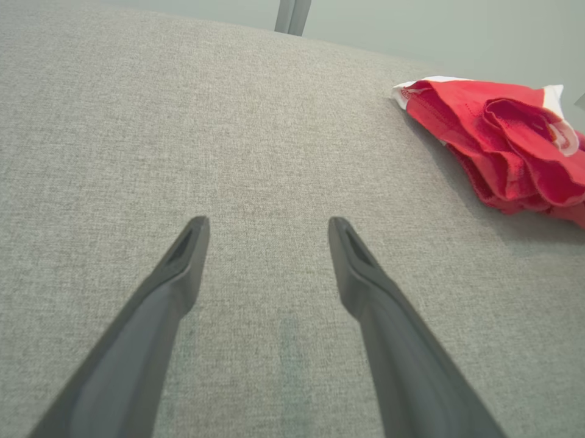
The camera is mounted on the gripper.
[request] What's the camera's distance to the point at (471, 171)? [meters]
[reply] ~0.237 metres
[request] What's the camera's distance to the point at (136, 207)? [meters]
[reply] ~0.152 metres
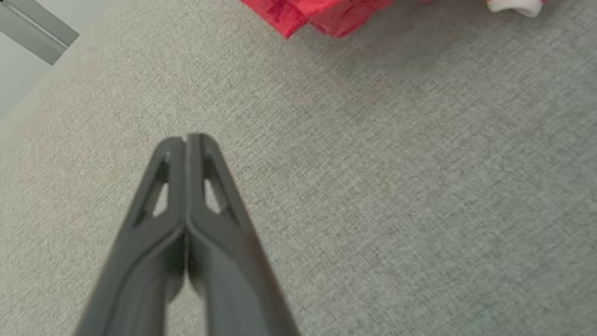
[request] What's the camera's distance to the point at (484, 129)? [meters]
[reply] ~0.185 metres
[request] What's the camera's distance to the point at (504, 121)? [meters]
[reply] ~0.183 metres
